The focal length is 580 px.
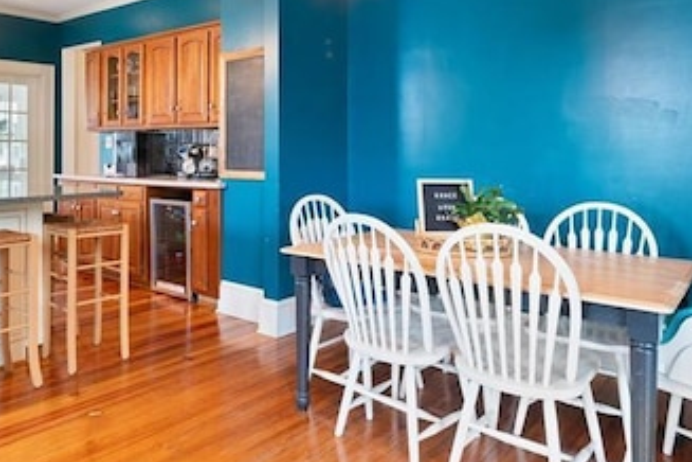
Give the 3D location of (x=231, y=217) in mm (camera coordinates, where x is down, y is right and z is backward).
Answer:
(-116, -816, -4051)

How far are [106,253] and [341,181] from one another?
234cm

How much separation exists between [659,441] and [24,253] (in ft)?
10.3

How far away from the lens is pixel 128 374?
3.10m

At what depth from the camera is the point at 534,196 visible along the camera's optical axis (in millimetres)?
3384

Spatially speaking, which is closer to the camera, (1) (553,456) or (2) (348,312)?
(1) (553,456)

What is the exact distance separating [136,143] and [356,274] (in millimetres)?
4171

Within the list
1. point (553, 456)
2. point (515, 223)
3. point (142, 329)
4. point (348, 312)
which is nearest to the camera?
point (553, 456)

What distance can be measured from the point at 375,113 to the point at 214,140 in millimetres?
1843

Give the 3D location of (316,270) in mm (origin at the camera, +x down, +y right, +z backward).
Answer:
(161, -140, -2631)

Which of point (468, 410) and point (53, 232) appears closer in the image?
point (468, 410)

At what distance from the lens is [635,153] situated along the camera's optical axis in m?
3.04

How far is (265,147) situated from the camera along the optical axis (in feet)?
12.3

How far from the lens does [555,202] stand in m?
3.31

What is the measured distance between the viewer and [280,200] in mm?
3680

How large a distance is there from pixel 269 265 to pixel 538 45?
2.14m

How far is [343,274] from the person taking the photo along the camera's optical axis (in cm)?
227

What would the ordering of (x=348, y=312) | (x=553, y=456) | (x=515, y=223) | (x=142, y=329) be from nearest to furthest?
(x=553, y=456) → (x=348, y=312) → (x=515, y=223) → (x=142, y=329)

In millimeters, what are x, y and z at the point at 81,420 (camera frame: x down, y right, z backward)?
(807, -1160, -2589)

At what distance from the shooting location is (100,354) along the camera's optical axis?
3.36 m

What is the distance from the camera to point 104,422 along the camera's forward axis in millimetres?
2575

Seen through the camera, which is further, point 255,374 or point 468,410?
point 255,374

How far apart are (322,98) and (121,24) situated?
3202 millimetres
